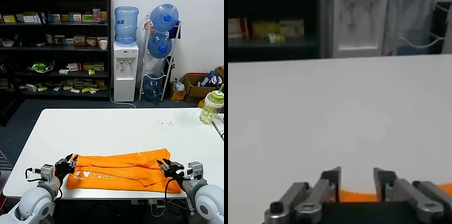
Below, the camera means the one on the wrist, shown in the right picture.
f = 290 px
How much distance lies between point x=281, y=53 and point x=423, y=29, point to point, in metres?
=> Approximately 1.018 metres
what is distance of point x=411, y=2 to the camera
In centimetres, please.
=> Approximately 190.2 centimetres
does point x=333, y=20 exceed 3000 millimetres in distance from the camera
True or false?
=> False
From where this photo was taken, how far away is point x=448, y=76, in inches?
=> Approximately 22.7 inches
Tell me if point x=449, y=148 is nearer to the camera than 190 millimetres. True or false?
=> False
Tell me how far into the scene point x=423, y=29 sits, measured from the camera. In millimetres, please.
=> Approximately 2003 millimetres
